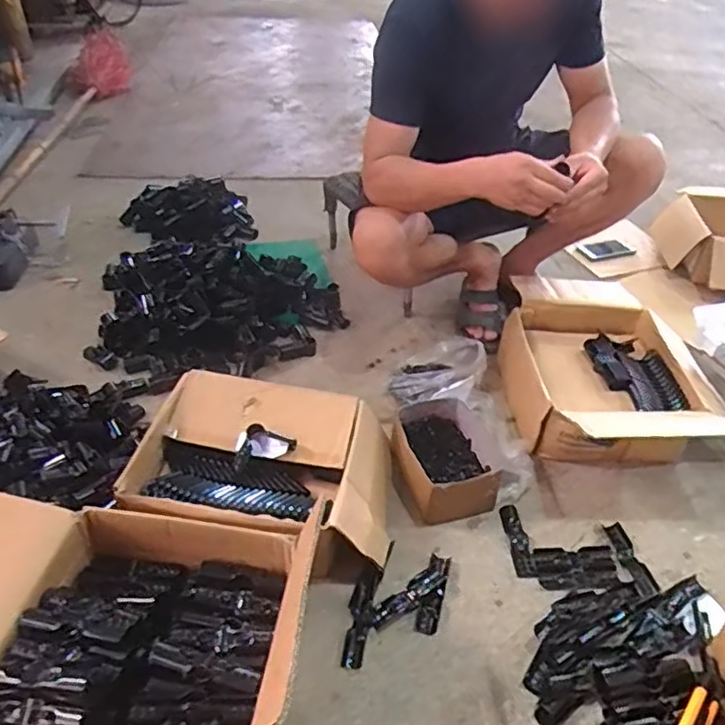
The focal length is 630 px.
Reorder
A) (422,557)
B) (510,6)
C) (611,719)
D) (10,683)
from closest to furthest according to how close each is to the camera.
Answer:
(10,683)
(611,719)
(422,557)
(510,6)

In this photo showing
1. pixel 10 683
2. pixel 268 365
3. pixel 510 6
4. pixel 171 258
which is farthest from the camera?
pixel 171 258

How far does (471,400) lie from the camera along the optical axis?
1.232 metres

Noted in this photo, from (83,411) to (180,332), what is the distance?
0.270 meters

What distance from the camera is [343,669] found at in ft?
2.780

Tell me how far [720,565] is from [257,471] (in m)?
0.760

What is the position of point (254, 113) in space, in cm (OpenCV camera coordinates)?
(-40.3, -93.1, 234.7)

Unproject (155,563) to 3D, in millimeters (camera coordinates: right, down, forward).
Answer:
(-300, 291, 909)

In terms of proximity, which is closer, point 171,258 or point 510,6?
point 510,6

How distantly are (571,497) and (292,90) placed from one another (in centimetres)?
223.3

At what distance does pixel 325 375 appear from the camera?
1.311 meters

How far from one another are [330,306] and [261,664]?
0.852 m

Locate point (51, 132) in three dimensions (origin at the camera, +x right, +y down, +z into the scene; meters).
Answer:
(-1.024, -0.758, 2.067)

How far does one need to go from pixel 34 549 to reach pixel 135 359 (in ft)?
1.729

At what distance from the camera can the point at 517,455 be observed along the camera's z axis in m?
1.088

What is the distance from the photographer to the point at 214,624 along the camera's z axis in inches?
30.94

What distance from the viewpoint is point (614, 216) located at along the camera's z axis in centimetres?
130.0

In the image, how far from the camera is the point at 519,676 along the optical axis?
0.854m

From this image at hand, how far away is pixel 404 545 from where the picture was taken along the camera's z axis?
994mm

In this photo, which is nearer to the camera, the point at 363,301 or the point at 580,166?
the point at 580,166

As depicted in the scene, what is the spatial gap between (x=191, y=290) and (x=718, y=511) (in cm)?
108.2

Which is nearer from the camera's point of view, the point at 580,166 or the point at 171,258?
the point at 580,166

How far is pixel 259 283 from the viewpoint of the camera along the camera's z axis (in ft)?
4.685
